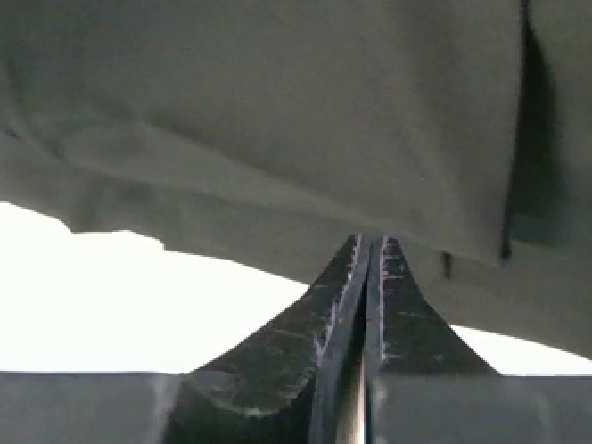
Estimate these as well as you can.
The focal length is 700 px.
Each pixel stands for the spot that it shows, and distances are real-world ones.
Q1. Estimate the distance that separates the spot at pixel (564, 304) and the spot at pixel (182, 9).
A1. 154 millimeters.

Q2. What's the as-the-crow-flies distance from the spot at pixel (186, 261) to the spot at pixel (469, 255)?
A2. 134 millimeters.

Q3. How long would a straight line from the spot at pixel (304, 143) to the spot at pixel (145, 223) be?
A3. 101 millimeters.

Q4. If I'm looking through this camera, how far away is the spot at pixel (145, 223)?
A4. 297 millimeters.

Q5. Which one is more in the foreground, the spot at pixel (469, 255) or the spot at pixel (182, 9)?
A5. The spot at pixel (469, 255).

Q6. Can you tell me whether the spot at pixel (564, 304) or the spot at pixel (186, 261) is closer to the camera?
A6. The spot at pixel (564, 304).

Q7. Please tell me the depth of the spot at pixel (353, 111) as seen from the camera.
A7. 206 millimeters.

